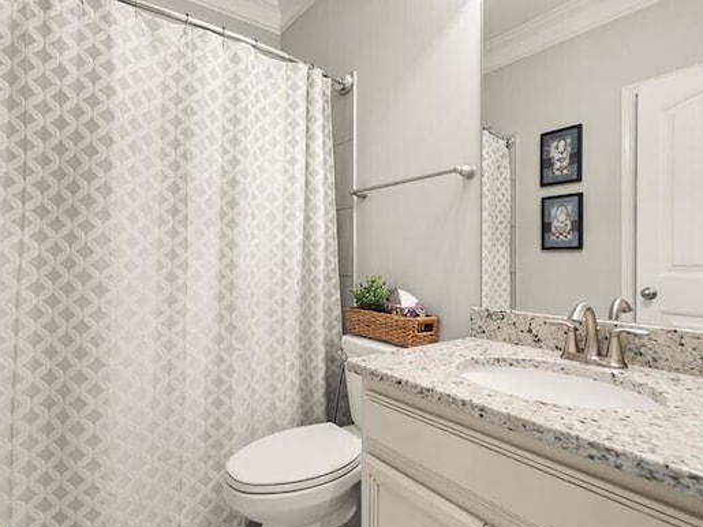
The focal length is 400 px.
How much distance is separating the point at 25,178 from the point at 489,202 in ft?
4.73

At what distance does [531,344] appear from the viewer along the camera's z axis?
3.76ft

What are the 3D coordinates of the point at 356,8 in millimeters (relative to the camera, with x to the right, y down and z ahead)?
(27, -1158, 1855)

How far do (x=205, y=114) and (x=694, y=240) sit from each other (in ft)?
4.99

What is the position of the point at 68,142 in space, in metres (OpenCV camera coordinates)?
(-0.90, -0.38, 1.31)

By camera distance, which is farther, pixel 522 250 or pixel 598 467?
pixel 522 250

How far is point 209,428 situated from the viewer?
151cm

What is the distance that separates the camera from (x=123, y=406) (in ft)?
4.49

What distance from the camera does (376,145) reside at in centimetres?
175

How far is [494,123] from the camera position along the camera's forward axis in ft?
4.18

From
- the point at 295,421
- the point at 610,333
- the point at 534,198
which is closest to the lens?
the point at 610,333

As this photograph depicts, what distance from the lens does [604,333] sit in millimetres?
991

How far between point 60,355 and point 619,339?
1.59 metres

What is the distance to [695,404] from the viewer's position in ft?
2.23

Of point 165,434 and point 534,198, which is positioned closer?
point 534,198

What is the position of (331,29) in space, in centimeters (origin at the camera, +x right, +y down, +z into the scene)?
(-10, -116, 202)

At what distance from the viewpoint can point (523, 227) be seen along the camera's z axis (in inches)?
47.7

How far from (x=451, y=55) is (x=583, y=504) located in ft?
4.50

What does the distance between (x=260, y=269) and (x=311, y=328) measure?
36 cm

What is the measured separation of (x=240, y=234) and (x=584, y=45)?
1.25m

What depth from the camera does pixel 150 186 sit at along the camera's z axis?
4.64 ft

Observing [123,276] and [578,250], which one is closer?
[578,250]

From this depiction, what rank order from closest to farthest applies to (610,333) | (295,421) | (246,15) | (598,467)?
(598,467), (610,333), (295,421), (246,15)
